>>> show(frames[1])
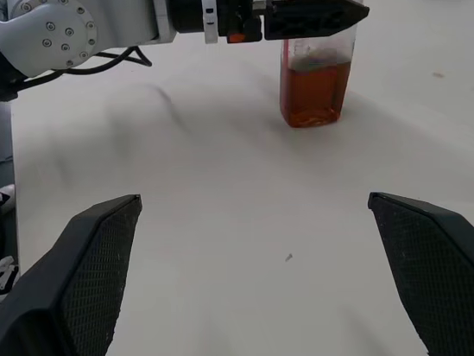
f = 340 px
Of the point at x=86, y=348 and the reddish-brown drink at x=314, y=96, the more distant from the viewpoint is the reddish-brown drink at x=314, y=96.
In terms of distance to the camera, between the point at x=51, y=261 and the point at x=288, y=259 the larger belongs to the point at x=288, y=259.
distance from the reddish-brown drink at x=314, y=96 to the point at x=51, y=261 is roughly 281 millimeters
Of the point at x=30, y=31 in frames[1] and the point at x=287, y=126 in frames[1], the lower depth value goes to the point at x=30, y=31 in frames[1].
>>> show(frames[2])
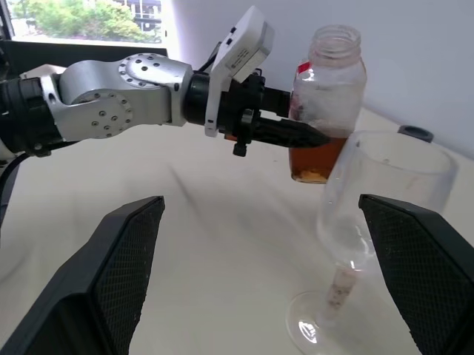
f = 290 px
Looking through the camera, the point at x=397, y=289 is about 81 millimeters away.
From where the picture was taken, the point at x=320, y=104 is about 264 millimeters away.
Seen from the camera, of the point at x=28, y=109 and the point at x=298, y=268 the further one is the point at x=298, y=268.
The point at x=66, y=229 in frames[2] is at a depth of 319 millimeters.
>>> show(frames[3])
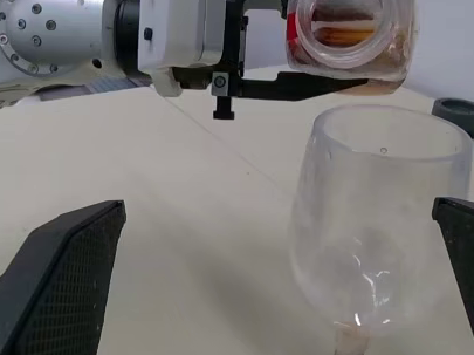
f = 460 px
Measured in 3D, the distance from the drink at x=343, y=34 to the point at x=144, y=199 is 297 millimeters.
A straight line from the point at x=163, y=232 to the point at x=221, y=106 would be 169 millimeters long.
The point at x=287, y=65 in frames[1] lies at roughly 284 millimeters from the camera.
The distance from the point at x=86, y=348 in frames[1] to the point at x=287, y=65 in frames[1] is 263 millimeters.
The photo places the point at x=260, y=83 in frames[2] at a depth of 276 millimeters.
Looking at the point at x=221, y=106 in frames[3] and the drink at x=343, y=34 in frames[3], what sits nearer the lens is the drink at x=343, y=34 in frames[3].
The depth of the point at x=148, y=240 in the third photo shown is 390 millimeters.
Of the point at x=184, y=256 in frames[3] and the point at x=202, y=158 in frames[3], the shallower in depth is the point at x=184, y=256 in frames[3].
